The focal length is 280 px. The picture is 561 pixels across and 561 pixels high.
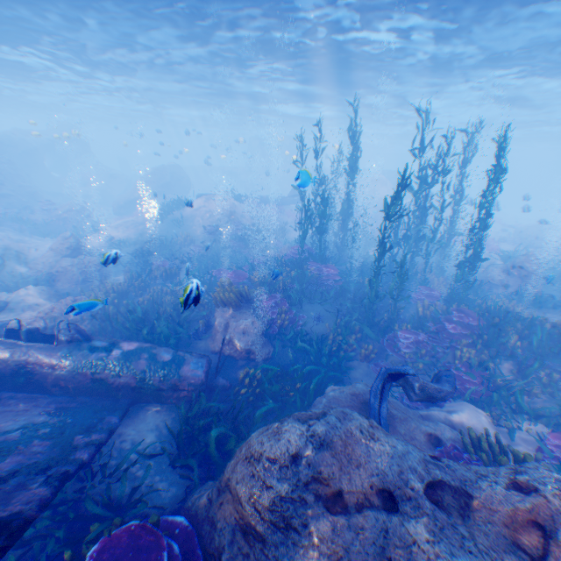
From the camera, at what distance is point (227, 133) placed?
199 feet

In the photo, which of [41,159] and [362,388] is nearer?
[362,388]

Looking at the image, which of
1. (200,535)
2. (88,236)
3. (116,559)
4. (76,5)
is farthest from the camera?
(88,236)

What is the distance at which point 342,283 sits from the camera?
40.5 ft

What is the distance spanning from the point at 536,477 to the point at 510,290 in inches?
607

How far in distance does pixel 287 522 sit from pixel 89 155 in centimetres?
4963

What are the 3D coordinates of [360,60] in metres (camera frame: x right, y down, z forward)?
(5.29, -14.49, 18.52)

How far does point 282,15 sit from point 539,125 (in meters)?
41.7

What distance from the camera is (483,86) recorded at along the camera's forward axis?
22.4 m

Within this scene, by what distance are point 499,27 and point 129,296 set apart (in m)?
22.0

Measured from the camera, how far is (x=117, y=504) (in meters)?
4.88

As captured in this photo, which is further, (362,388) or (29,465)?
(362,388)

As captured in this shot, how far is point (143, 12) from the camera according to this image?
1389 centimetres

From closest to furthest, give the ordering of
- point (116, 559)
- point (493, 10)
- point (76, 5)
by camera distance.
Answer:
point (116, 559)
point (493, 10)
point (76, 5)

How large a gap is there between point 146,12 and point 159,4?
1227mm

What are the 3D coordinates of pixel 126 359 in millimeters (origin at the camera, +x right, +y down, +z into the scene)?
(-3863, 1992, 7043)

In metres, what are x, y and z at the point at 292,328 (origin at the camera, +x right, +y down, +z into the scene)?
(0.44, 1.80, 10.55)

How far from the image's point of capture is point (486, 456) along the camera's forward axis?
5754 mm

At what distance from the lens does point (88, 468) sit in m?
5.55

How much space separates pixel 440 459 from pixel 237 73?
87.3 feet

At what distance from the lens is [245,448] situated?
4555 millimetres

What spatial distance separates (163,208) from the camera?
21.6m
